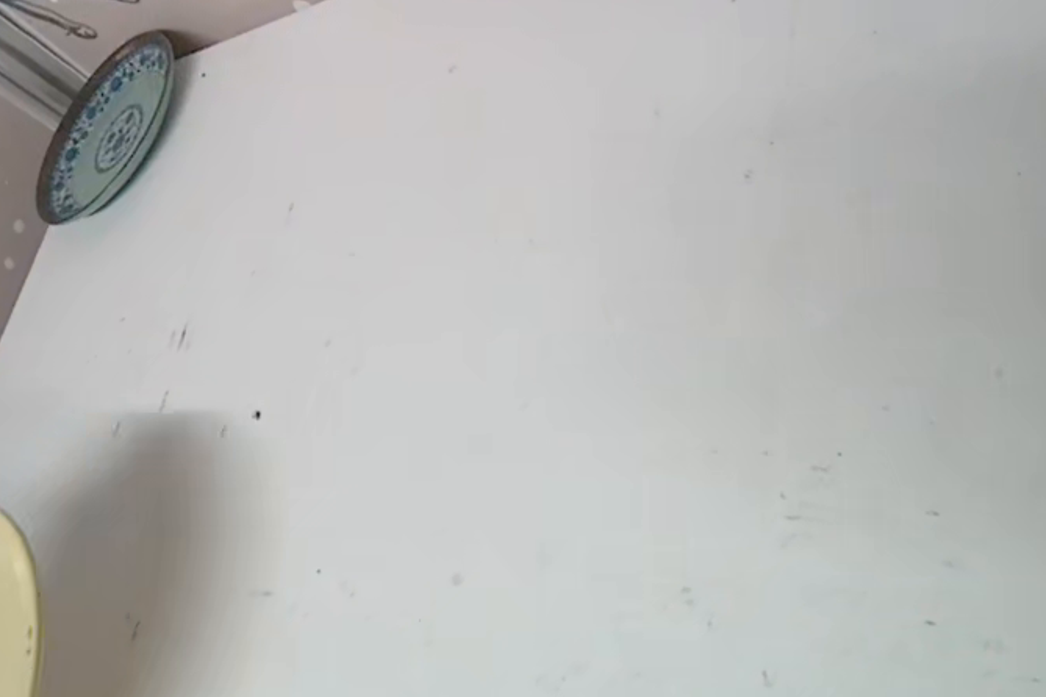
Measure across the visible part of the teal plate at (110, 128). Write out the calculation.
Actual size ≈ 15.1 cm
Opposite edges: (54, 224), (165, 34)
Size in pixels = √((165 − 54)² + (224 − 34)²) = 220 px
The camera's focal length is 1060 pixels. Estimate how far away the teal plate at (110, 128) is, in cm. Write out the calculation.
Distance = focal length × actual size ÷ size in pixels = 1060 × 15.1 ÷ 220 = 72.8 cm
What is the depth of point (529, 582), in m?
0.360
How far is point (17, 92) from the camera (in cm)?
84.2
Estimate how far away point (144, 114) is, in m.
0.737
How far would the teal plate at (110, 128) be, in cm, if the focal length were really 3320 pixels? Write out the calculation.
Distance = focal length × actual size ÷ size in pixels = 3320 × 15.1 ÷ 220 = 227.9 cm
